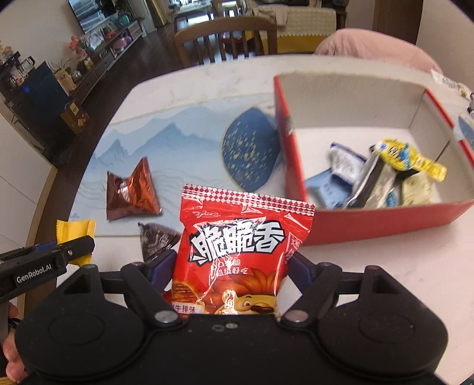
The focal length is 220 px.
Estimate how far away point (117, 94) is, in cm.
204.5
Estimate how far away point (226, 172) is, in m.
0.33
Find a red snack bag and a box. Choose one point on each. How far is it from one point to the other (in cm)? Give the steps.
Red snack bag: at (239, 240), depth ≈ 13.1 cm
Box: at (354, 111), depth ≈ 30.2 cm
Gap in the image plane ≈ 26.0 cm
Depth gap = 30.2 - 13.1 = 17.1 cm
Straight-line distance = √(gap in the image plane² + depth gap²) = √(26.0² + 17.1²) = 31.1 cm
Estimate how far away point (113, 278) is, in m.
0.08
